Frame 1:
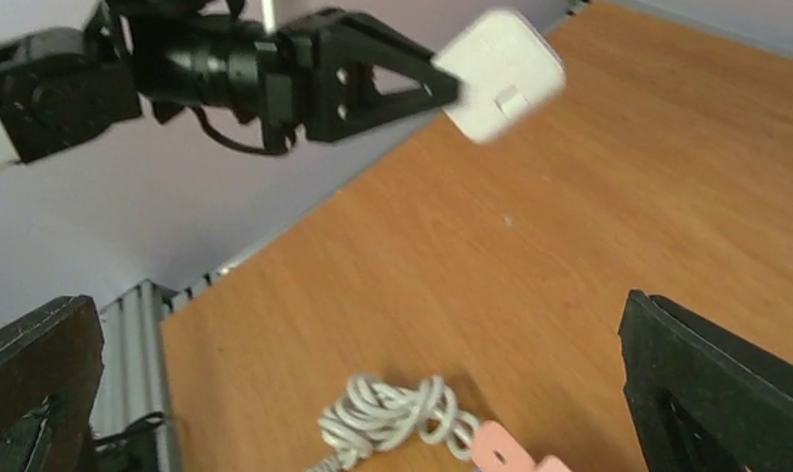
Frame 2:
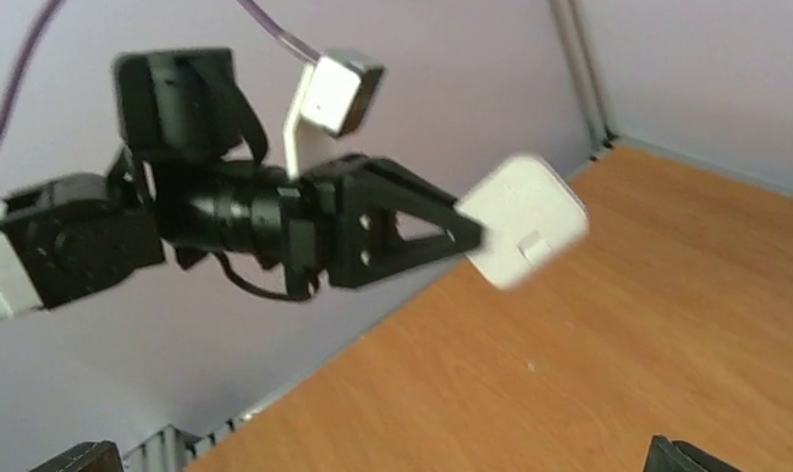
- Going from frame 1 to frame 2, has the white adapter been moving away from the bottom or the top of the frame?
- The top.
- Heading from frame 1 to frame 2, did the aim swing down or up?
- Up.
